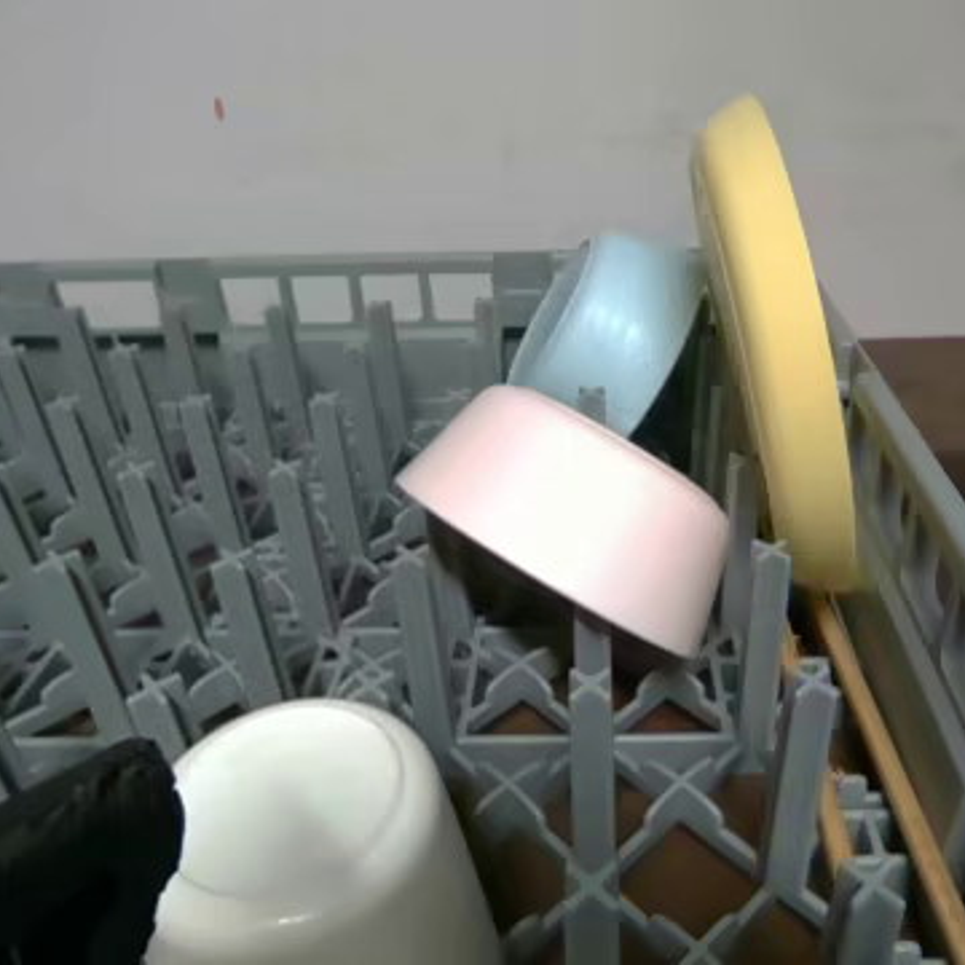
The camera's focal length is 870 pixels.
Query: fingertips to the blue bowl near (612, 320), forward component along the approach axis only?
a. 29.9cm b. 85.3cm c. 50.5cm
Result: a. 29.9cm
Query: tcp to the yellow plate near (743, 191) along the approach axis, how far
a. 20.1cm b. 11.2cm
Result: a. 20.1cm
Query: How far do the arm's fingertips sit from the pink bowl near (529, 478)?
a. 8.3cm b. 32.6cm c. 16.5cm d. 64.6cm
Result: c. 16.5cm
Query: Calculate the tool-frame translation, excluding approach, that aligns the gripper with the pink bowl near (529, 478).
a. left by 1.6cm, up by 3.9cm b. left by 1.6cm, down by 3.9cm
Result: b. left by 1.6cm, down by 3.9cm
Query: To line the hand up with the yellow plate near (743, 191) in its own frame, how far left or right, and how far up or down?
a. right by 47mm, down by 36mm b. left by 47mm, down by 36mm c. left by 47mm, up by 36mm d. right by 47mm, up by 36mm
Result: d. right by 47mm, up by 36mm
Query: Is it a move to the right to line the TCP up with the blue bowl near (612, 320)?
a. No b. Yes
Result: b. Yes
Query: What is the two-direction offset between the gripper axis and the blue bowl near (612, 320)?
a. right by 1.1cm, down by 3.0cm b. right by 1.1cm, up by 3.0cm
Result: a. right by 1.1cm, down by 3.0cm
